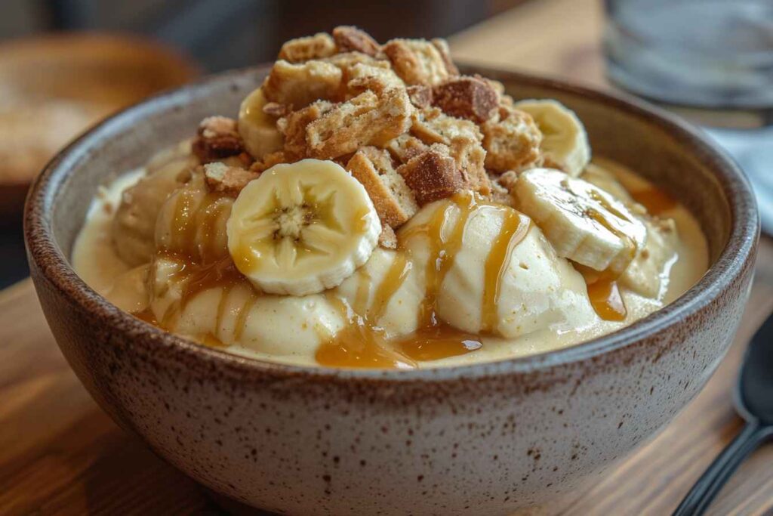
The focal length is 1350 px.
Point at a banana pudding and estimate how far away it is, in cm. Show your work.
Location: (387, 222)
Edge pixels: (90, 213), (698, 227)
Size in the image = √((698 − 90)² + (227 − 213)²) = 608 px
Actual size ≈ 14.0 cm
Distance from the camera = focal length × actual size ÷ size in the image = 1350 × 14.0 ÷ 608 = 31.1 cm
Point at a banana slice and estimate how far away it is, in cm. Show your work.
Location: (302, 227)
Edge pixels: (229, 249), (374, 207)
Size in the image = √((374 − 229)² + (249 − 207)²) = 151 px
Actual size ≈ 3.3 cm
Distance from the camera = focal length × actual size ÷ size in the image = 1350 × 3.3 ÷ 151 = 29.5 cm
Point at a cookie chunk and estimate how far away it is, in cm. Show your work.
Location: (359, 124)
Edge pixels: (307, 144), (411, 103)
Size in the image = √((411 − 307)² + (144 − 103)²) = 112 px
Actual size ≈ 2.6 cm
Distance from the camera = focal length × actual size ÷ size in the image = 1350 × 2.6 ÷ 112 = 31.3 cm
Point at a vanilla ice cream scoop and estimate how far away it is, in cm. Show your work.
Location: (494, 270)
Edge pixels: (408, 223), (591, 322)
Size in the image = √((591 − 408)² + (322 − 223)²) = 208 px
Actual size ≈ 4.7 cm
Distance from the camera = focal length × actual size ÷ size in the image = 1350 × 4.7 ÷ 208 = 30.5 cm
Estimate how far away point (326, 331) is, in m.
0.294
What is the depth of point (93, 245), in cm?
34.9
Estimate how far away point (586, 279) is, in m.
0.317
